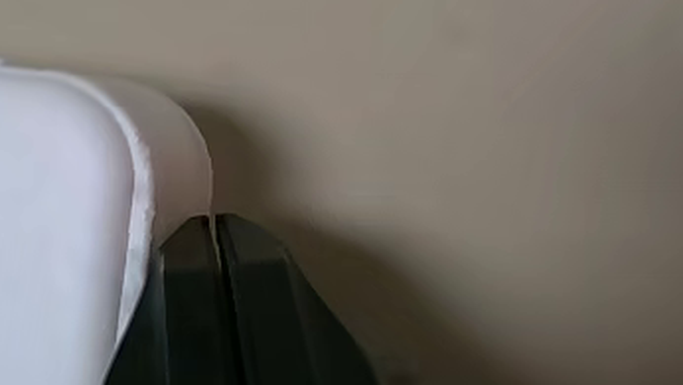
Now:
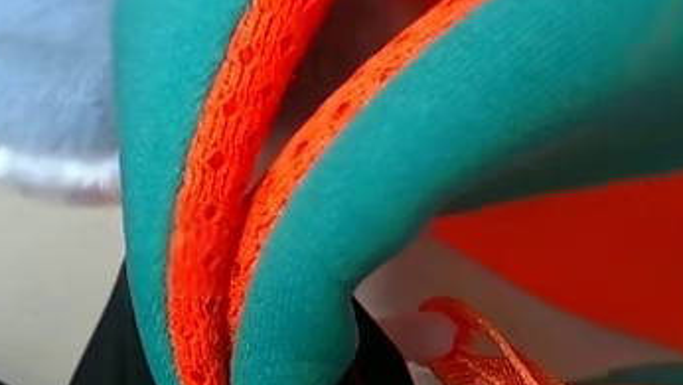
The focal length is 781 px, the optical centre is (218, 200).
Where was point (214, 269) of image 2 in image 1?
moved
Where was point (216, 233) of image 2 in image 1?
moved
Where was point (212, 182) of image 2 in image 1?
moved
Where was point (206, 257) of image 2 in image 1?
moved
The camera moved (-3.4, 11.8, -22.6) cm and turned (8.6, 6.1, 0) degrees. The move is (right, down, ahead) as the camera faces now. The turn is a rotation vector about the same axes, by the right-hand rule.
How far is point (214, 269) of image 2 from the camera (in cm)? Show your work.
In image 1: it moved, so can't triangulate
Estimated depth ≈ 7.4 cm
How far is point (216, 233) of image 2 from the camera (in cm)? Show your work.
In image 1: it moved, so can't triangulate
Estimated depth ≈ 7.3 cm
